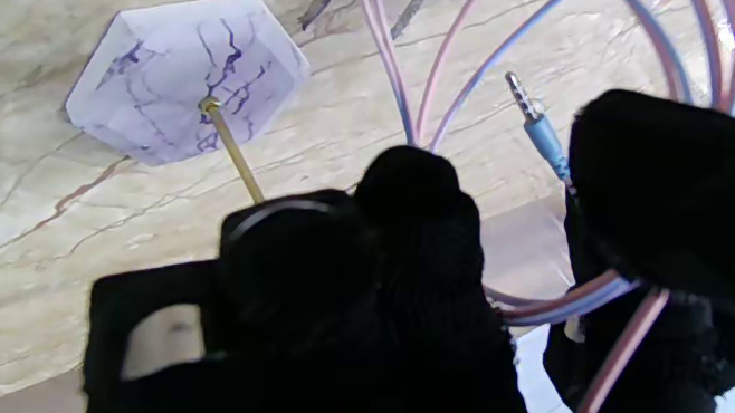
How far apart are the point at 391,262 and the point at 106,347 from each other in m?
0.037

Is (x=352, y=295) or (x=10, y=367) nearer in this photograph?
(x=352, y=295)

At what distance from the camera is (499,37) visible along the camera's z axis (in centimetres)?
38.0

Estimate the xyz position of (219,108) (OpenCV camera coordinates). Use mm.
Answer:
(-62, -43, 282)

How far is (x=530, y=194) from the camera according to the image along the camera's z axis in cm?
70.2

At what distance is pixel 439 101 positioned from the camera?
409 mm

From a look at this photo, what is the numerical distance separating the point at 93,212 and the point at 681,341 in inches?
12.07

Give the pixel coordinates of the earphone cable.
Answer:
(525, 18)

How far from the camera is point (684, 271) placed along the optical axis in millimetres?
70

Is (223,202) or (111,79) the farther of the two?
(223,202)

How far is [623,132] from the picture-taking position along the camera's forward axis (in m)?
0.080

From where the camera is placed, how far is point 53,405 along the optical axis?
49.8 centimetres

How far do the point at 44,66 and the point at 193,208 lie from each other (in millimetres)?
143

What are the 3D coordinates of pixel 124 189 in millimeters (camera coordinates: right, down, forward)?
(-119, -9, 334)

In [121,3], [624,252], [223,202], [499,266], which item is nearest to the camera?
[624,252]

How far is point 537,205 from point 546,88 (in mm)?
304

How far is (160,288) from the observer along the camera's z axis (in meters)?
0.089

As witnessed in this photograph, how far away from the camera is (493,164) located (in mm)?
566
